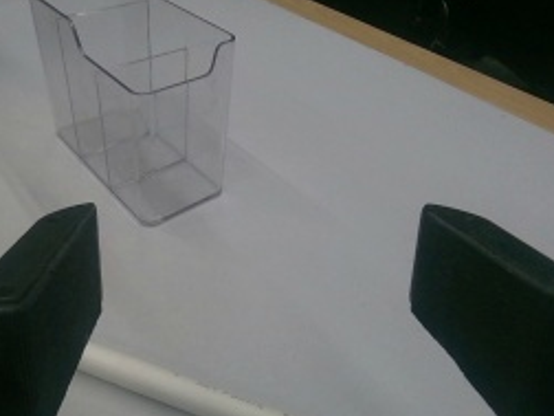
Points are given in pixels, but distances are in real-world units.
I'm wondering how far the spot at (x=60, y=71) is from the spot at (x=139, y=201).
9.3 centimeters.
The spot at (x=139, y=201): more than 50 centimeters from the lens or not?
No.
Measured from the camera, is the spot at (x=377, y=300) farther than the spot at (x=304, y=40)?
No.
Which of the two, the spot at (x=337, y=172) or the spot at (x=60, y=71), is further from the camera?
The spot at (x=337, y=172).
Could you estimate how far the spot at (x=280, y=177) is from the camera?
32.7 centimeters.
